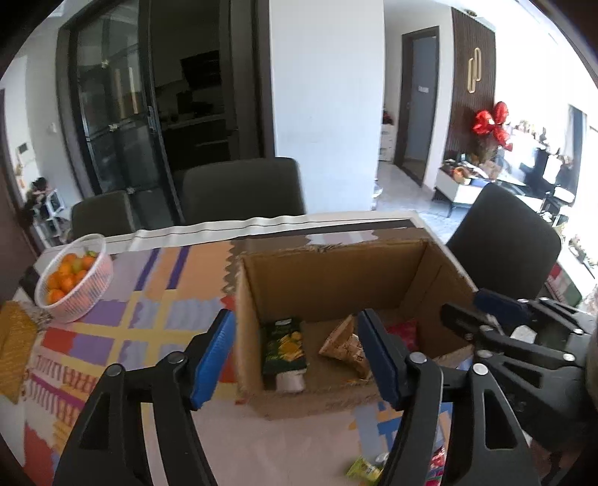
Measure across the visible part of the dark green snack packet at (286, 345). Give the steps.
Real span ≈ 4.8 cm
Edge pixels: (264, 349), (302, 343)
Apparent span = √((302 - 264)² + (349 - 343)²) = 38 px
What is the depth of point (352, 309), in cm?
32.3
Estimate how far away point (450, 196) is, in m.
1.86
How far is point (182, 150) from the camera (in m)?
2.79
